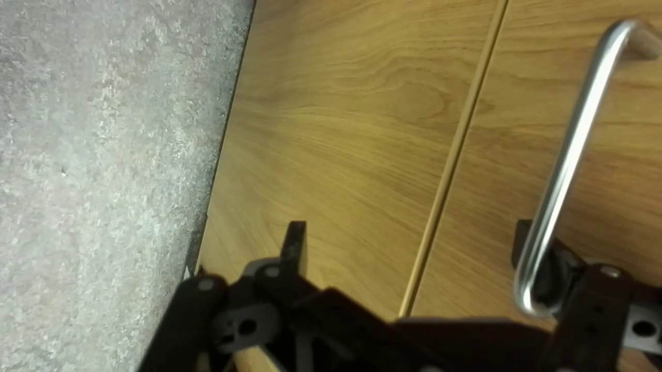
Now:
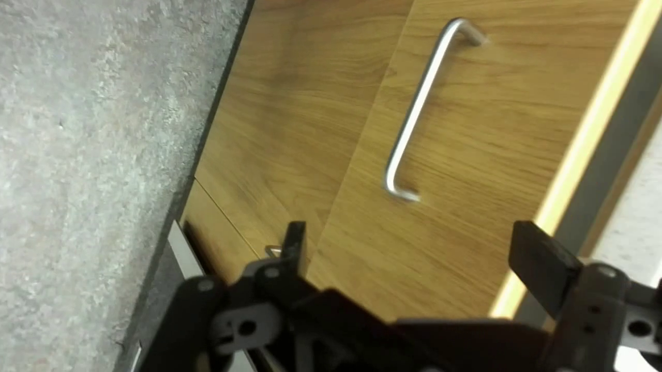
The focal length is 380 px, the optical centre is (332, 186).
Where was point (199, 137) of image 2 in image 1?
[212, 169]
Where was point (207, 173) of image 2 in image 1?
[215, 211]
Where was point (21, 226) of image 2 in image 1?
[34, 282]
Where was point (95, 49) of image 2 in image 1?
[91, 87]
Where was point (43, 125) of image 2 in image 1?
[45, 174]
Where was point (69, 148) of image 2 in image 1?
[74, 195]
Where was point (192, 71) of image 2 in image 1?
[198, 98]
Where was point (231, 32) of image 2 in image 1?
[236, 52]
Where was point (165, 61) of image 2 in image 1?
[167, 91]
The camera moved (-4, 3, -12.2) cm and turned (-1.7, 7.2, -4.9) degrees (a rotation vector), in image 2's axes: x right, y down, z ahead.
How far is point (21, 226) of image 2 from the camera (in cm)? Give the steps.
Same point in image 1: (34, 282)
Lens distortion: small
With the camera's turn undone = (34, 282) rotated by (1.7, -7.2, 4.9) degrees = (-57, 250)
Parallax in x = -57 - 21 = -78 px
Pixels from centre = -57 - 332 = -389 px
Depth = (focal length × move right - pixels from centre × move ahead) / parallax = (380 × (-4) - (-389) × (-12.2)) / (-78) = (-1520 - 4745.8) / (-78) = -6265.8 / (-78) = 80.3 cm
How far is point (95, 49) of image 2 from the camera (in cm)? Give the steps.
Same point in image 1: (91, 87)
Lens distortion: small
With the camera's turn undone = (91, 87) rotated by (1.7, -7.2, 4.9) degrees = (26, 40)
Parallax in x = 26 - 95 = -69 px
Pixels from centre = 26 - 332 = -306 px
Depth = (focal length × move right - pixels from centre × move ahead) / parallax = (380 × (-4) - (-306) × (-12.2)) / (-69) = (-1520 - 3733.2) / (-69) = -5253.2 / (-69) = 76.1 cm
